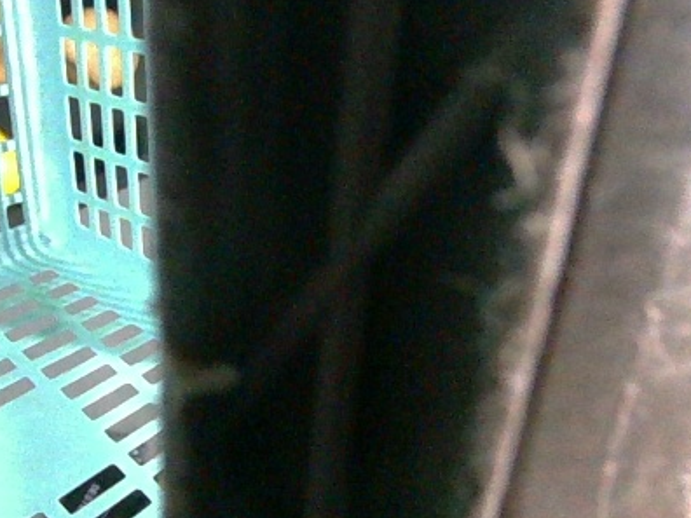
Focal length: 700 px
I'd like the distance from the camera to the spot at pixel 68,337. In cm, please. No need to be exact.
Around 30 centimeters.

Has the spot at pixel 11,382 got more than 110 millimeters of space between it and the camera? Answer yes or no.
Yes

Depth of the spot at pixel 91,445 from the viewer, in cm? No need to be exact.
Roughly 26 centimeters.

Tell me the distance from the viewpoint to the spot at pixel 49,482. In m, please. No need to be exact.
Close to 0.24 meters.

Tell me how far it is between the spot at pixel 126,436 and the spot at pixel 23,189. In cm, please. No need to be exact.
Approximately 14 centimeters.

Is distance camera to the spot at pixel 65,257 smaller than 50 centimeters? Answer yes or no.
Yes

